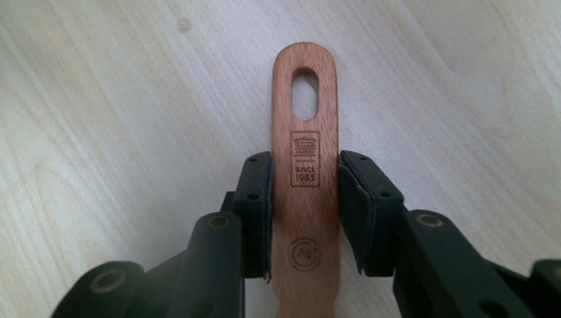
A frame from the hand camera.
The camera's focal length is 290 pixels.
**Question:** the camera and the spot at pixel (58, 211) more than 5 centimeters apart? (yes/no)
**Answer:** Yes.

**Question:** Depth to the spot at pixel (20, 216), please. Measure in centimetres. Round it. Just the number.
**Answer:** 11

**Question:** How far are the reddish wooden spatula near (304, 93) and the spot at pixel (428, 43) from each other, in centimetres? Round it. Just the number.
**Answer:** 5

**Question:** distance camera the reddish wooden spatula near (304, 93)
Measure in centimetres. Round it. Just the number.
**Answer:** 11

